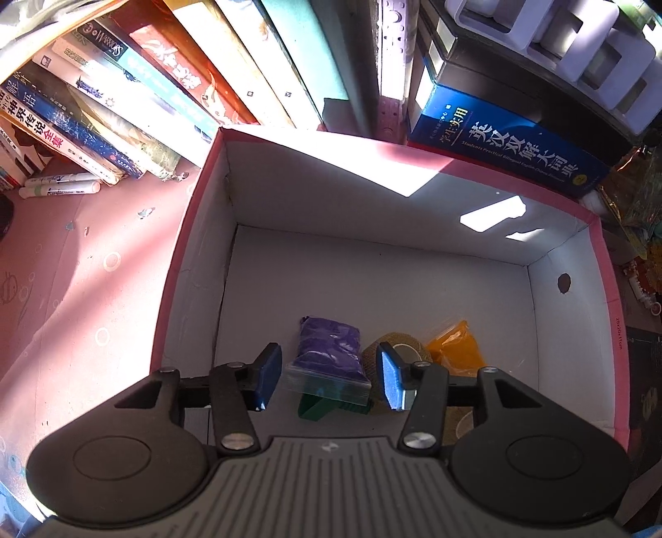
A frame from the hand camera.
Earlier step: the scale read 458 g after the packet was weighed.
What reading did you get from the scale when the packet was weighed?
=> The scale read 458 g.
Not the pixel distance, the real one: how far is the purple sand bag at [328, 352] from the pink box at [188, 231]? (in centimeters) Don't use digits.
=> ten centimetres
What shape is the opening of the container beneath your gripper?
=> Roughly rectangular
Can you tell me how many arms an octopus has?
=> An octopus has eight arms.
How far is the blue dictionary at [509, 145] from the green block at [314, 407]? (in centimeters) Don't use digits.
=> twenty-five centimetres
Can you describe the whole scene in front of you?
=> An open box with a pale interior and a pink rim sits below my black gripper, with a few small items inside, including a purple packet and an orange one. Books stand in a row behind the box, and a pink surface is visible to the left.
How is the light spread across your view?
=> It is uneven, with bright patches of sunlight next to areas of shadow.
